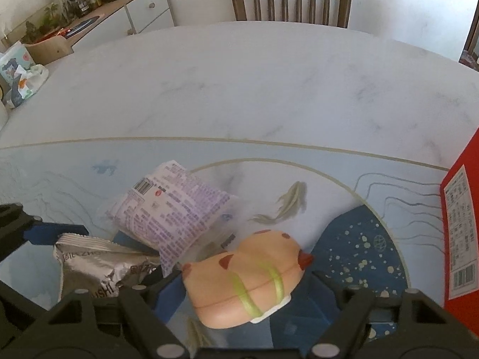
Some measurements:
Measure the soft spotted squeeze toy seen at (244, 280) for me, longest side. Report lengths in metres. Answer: 0.059 metres
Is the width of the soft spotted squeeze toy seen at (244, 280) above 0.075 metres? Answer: no
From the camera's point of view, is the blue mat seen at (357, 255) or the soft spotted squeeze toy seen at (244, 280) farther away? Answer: the blue mat
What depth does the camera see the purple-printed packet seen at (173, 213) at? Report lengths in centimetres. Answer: 15.8 centimetres
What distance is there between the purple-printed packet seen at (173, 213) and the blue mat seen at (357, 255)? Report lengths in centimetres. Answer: 13.1 centimetres
